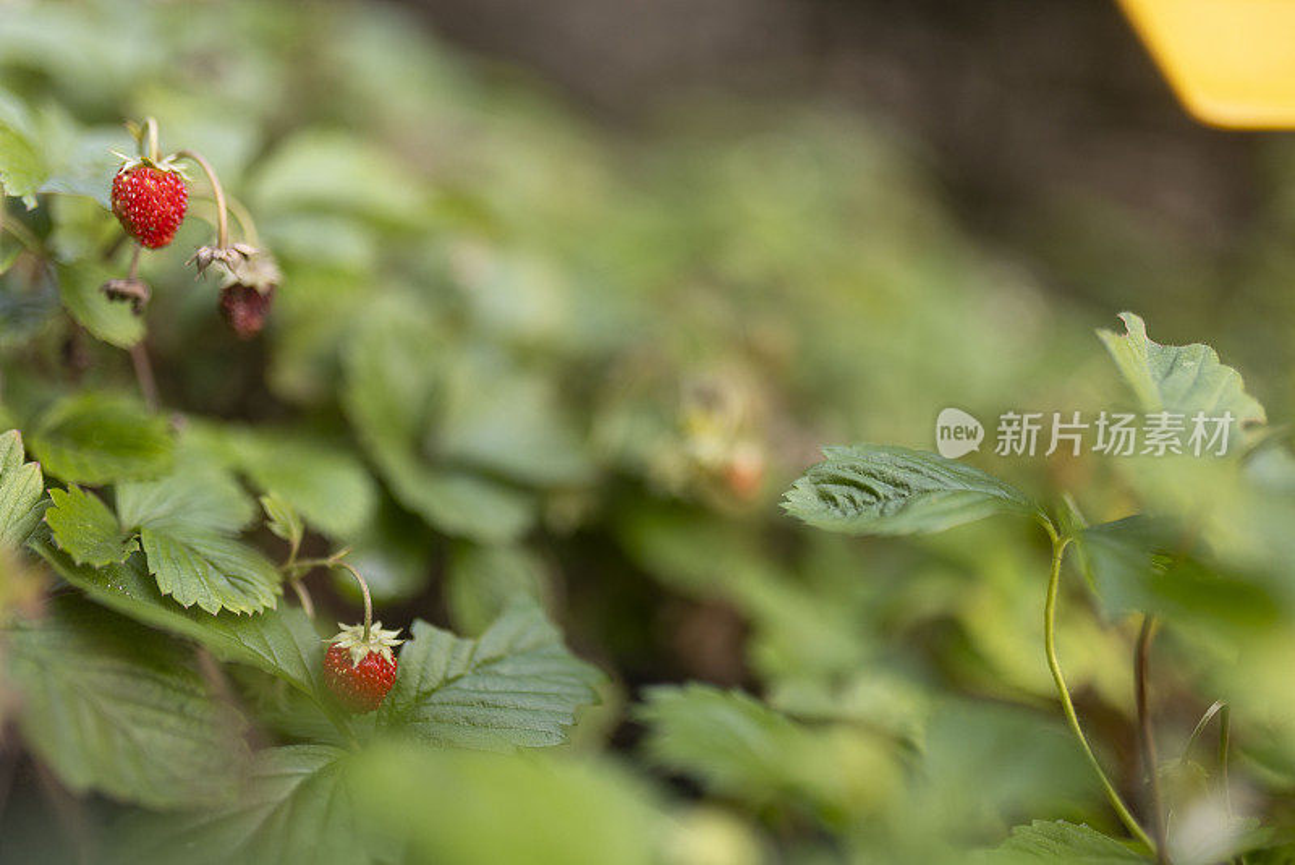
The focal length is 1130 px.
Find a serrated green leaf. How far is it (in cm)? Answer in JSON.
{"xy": [214, 632], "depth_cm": 16.8}
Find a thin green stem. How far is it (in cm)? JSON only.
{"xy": [1065, 692], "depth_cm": 17.4}
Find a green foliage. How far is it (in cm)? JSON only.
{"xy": [897, 491], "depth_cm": 17.3}
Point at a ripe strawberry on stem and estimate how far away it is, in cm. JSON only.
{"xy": [361, 658], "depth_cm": 17.5}
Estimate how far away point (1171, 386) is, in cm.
17.0
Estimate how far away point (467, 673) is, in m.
0.188
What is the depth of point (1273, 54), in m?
0.237
